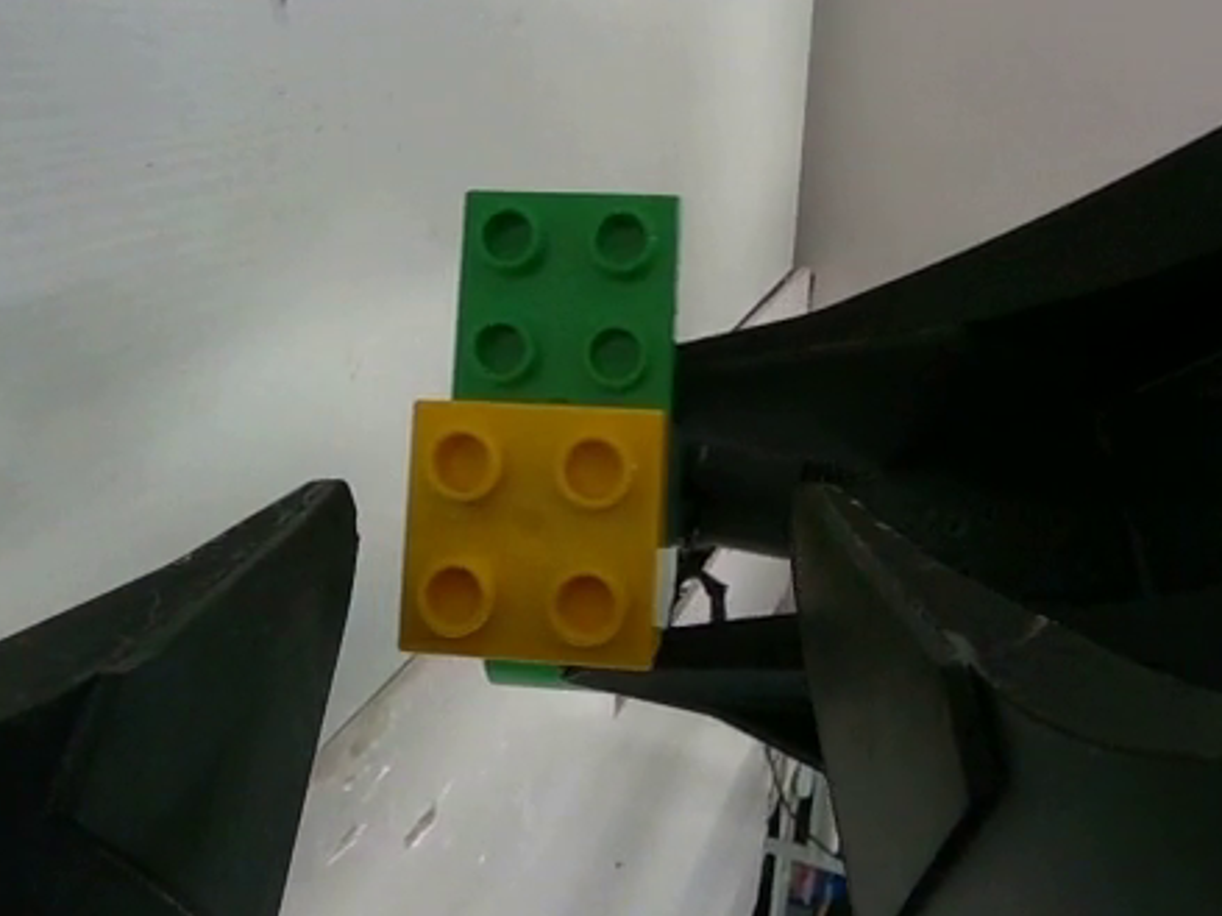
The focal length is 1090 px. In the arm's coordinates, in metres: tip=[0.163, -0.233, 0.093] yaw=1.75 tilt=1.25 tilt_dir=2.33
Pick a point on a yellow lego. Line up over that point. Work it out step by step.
Yellow lego: at (533, 496)
Going straight down, the gripper lands at: (62, 415)
Offset right in the image ≈ -0.015 m, ignoring height (the point only appears right of the landing spot because of the viewpoint)
Offset up in the image ≈ 0.008 m, ignoring height (the point only appears below the landing spot because of the viewpoint)
Image right, in the arm's axes = (cos(yaw), sin(yaw)) = (cos(1.75), sin(1.75)) = (-0.178, 0.984)
Image up, in the arm's axes = (-sin(yaw), cos(yaw)) = (-0.984, -0.178)
Move = offset right · image right + offset up · image up = -0.015 · (-0.178, 0.984) + 0.008 · (-0.984, -0.178) = (-0.005, -0.016) m
New position = tip + move = (0.163, -0.233) + (-0.005, -0.016) = (0.158, -0.249) m
Distance to move = √((-0.005)² + (-0.016)²) = 0.017 m
Lined up to begin with (within 0.02 m)? 0.017 < 0.02, so yes
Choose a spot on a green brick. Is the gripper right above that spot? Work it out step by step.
Green brick: at (572, 274)
Going straight down, the gripper lands at: (62, 415)
Offset right in the image ≈ 0.011 m
Offset up in the image ≈ 0.029 m
Image right, in the arm's axes = (cos(yaw), sin(yaw)) = (cos(1.75), sin(1.75)) = (-0.178, 0.984)
Image up, in the arm's axes = (-sin(yaw), cos(yaw)) = (-0.984, -0.178)
Move = offset right · image right + offset up · image up = 0.011 · (-0.178, 0.984) + 0.029 · (-0.984, -0.178) = (-0.030, 0.006) m
New position = tip + move = (0.163, -0.233) + (-0.030, 0.006) = (0.133, -0.227) m
Distance to move = √((-0.030)² + 0.006²) = 0.031 m
Lined up (within 0.02 m)? 0.031 ≥ 0.02, so no
